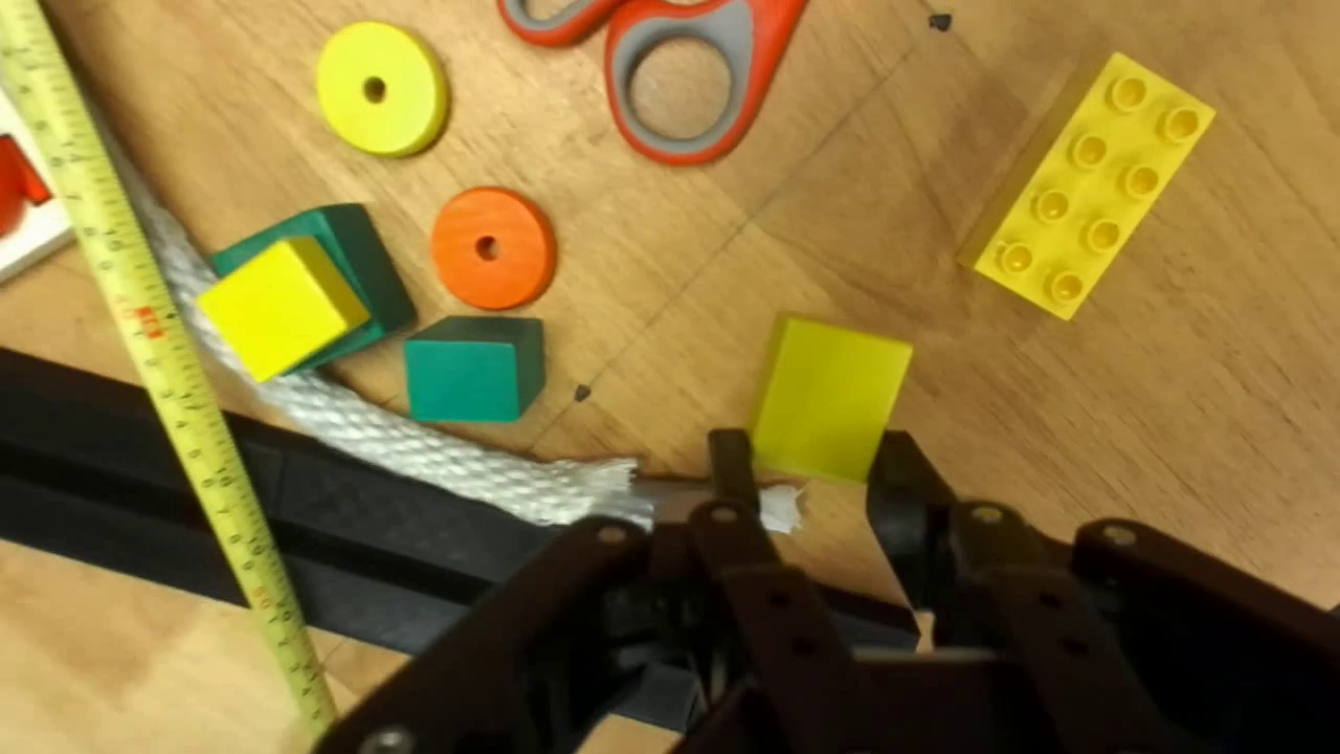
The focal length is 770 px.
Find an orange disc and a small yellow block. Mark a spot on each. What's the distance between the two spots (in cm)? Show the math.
Orange disc: at (490, 231), depth ≈ 23.1 cm
Small yellow block: at (281, 307), depth ≈ 20.5 cm
Gap in the image plane ≈ 5.6 cm
Depth gap = 23.1 − 20.5 = 2.6 cm
Straight-line distance = √(gap in the image plane² + depth gap²) = √(5.6² + 2.6²) = 6.2 cm
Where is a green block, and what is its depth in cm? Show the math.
Position in the image: (476, 354)
Edge pixels: (406, 369), (543, 369)
Span in pixels = 543 − 406 = 137 px
Real span ≈ 4.1 cm
Depth = focal length × real span ÷ span in pixels = 770 × 4.1 ÷ 137 = 23.0 cm
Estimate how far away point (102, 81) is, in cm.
23.7
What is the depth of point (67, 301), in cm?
25.7
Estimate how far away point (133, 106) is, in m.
0.238
